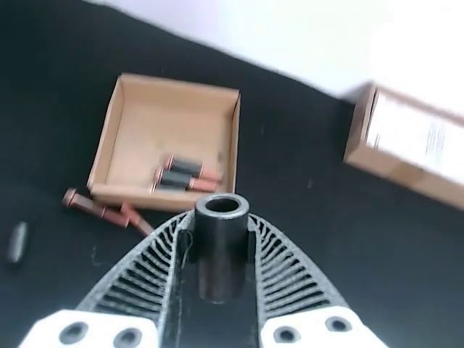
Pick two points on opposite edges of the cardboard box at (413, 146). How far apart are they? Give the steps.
Actual size ≈ 12.9 cm
Opposite edges: (399, 184), (429, 105)
Size in pixels = √((429 − 399)² + (184 − 105)²) = 85 px
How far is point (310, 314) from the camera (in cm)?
7.8
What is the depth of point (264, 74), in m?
0.52
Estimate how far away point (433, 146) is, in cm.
45.7
